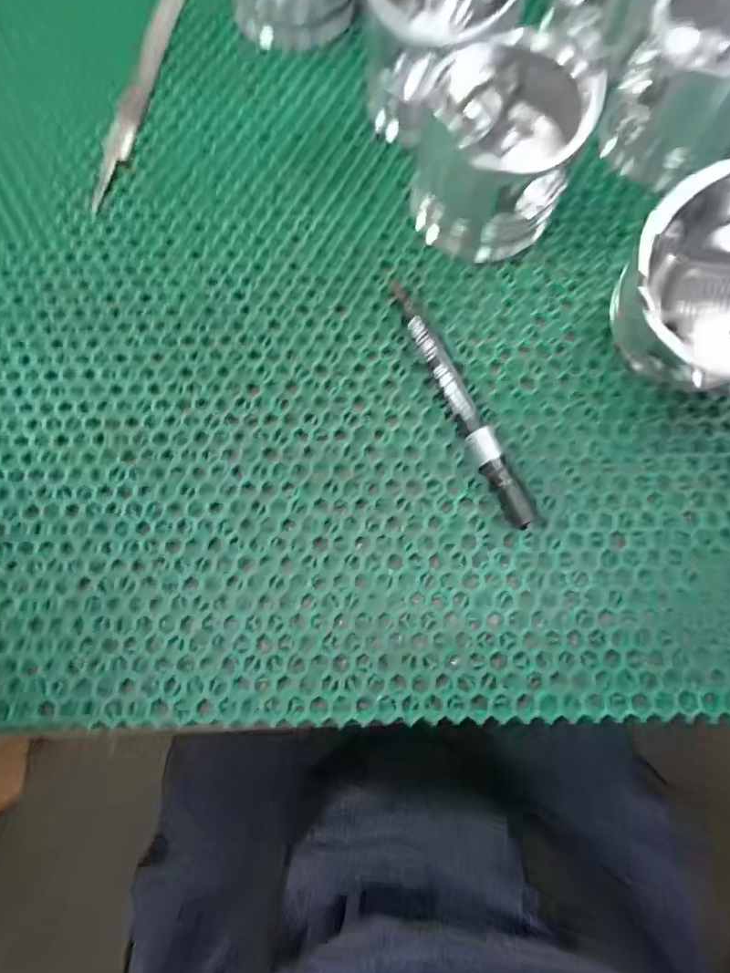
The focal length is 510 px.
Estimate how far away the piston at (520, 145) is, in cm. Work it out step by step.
Opposite edges: (555, 32), (447, 254)
True size parallel to the image plane ≈ 14.5 cm
Size in pixels = √((555 - 447)² + (254 - 32)²) = 247 px
Distance from the camera = focal length × true size / size in pixels = 510 × 14.5 / 247 = 29.9 cm
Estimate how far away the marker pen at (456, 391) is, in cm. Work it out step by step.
Opposite edges: (393, 283), (528, 528)
True size parallel to the image plane ≈ 16.4 cm
Size in pixels = √((528 - 393)² + (528 - 283)²) = 280 px
Distance from the camera = focal length × true size / size in pixels = 510 × 16.4 / 280 = 29.9 cm
